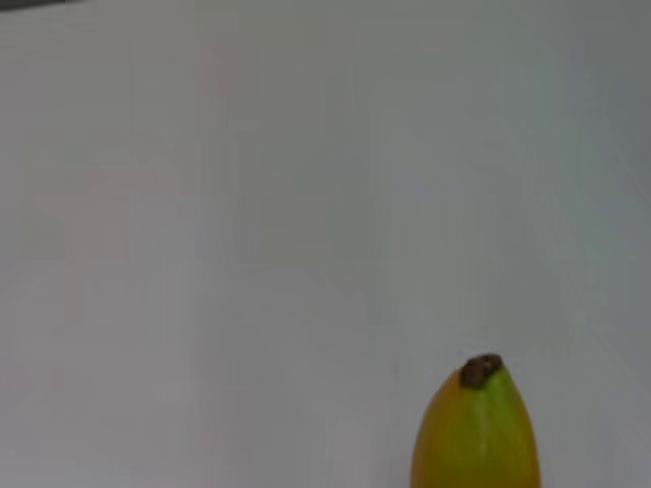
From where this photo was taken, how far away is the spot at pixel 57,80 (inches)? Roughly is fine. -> 16 in
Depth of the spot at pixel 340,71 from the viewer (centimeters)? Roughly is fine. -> 41 cm
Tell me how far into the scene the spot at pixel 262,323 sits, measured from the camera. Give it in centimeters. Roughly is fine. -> 32 cm
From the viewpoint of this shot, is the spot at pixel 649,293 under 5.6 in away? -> no
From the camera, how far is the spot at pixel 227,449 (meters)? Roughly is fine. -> 0.29 m
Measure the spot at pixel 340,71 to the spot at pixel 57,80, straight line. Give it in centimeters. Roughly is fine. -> 19 cm
